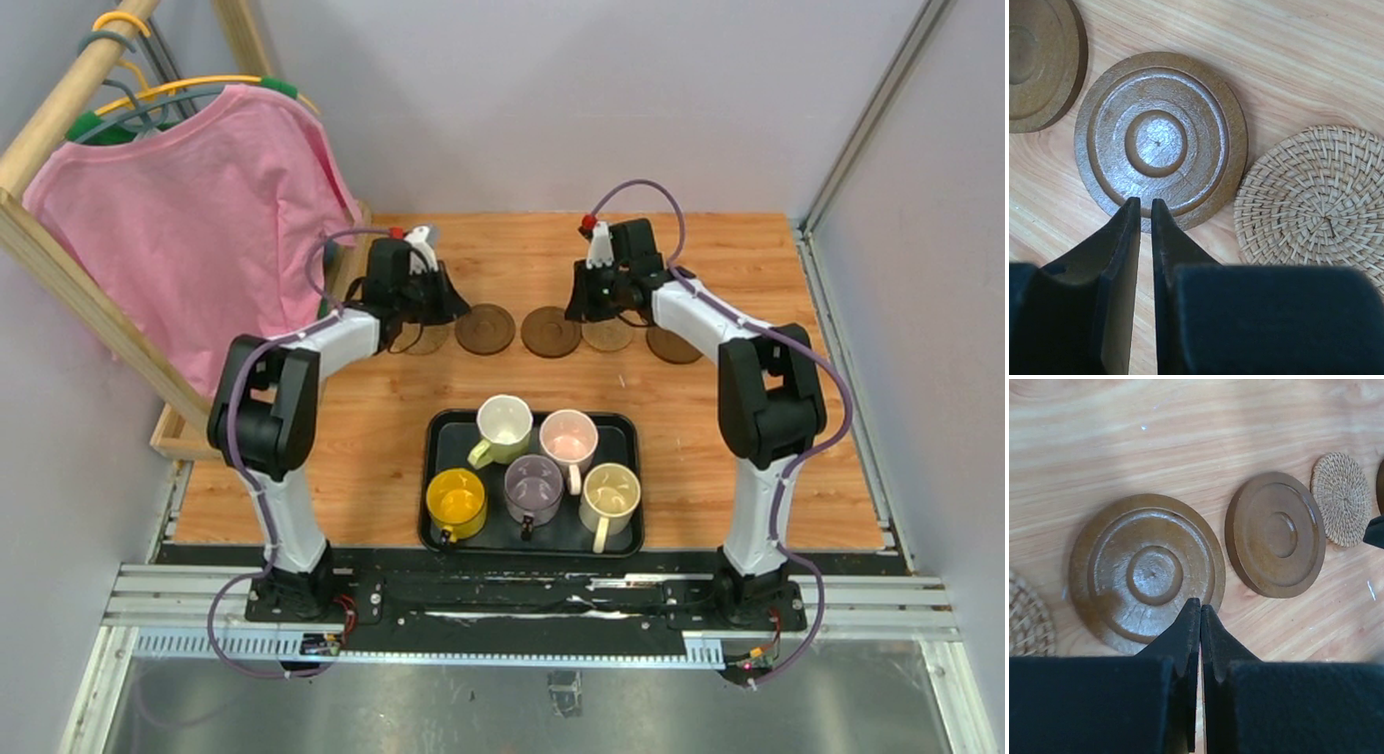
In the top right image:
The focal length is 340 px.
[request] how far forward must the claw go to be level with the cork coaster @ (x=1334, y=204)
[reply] 1.8 cm.
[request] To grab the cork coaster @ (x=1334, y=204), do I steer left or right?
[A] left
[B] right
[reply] B
